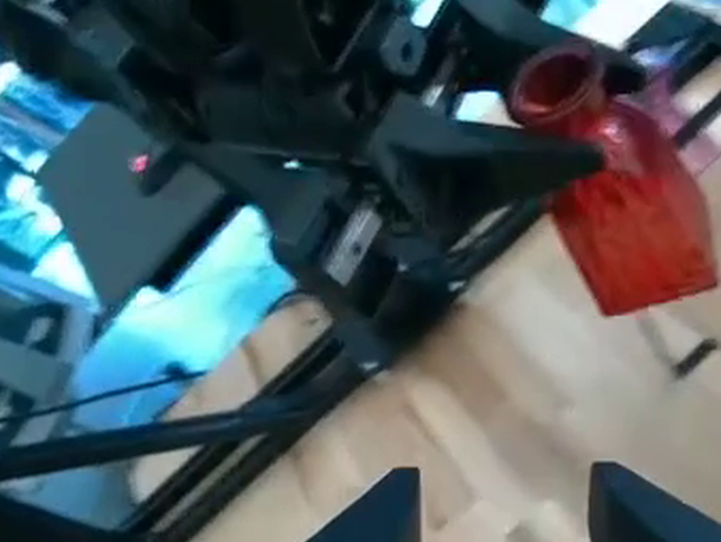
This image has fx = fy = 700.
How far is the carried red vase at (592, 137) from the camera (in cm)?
27.2
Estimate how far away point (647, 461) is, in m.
0.472
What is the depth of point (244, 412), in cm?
62.5
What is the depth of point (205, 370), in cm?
79.0
